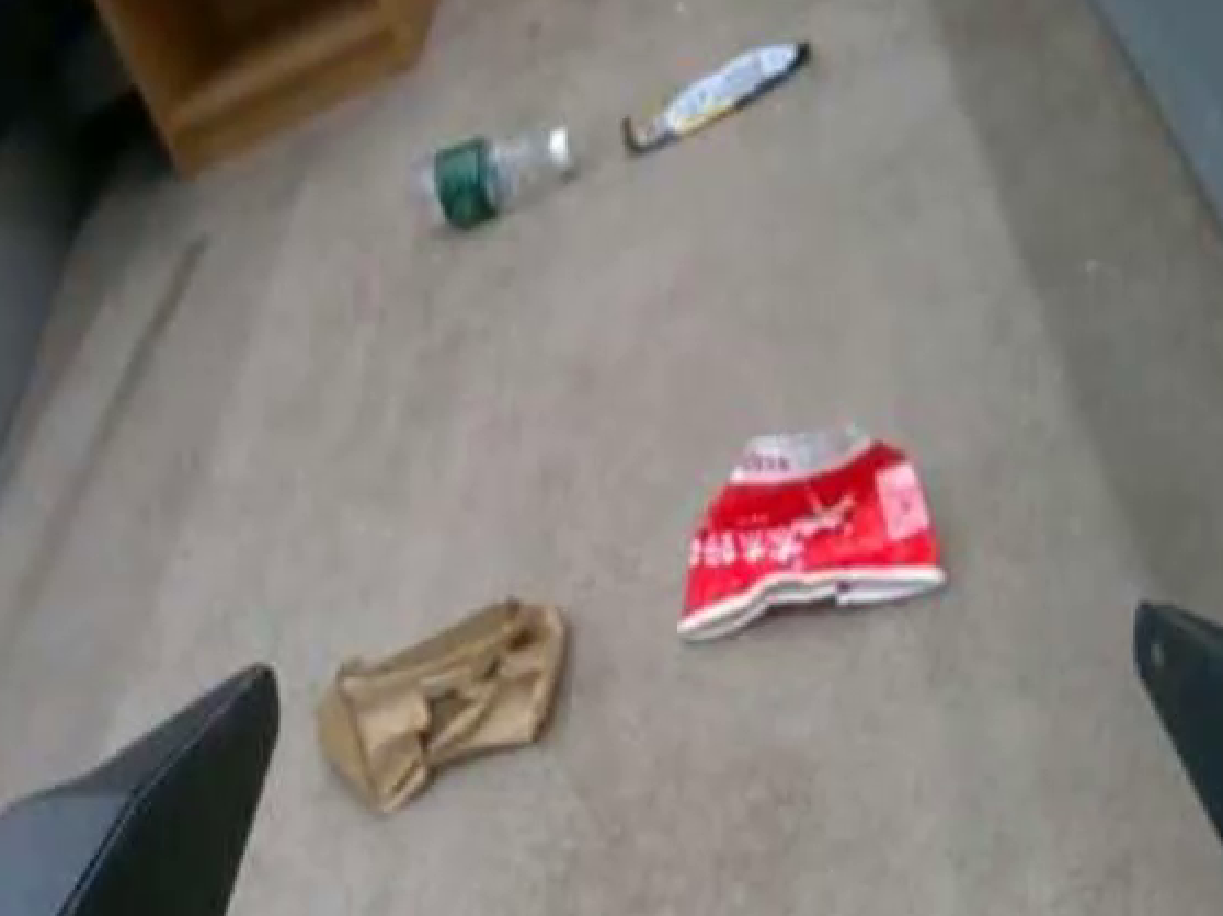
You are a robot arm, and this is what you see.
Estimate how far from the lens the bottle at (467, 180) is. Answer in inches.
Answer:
About 45.0 inches
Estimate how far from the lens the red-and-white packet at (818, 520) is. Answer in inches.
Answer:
About 27.0 inches
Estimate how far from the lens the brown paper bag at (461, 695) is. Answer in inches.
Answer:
About 27.8 inches
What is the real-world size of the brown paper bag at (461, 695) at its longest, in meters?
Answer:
About 0.171 meters
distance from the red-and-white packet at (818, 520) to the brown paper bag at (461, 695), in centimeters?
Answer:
About 24.4 centimeters
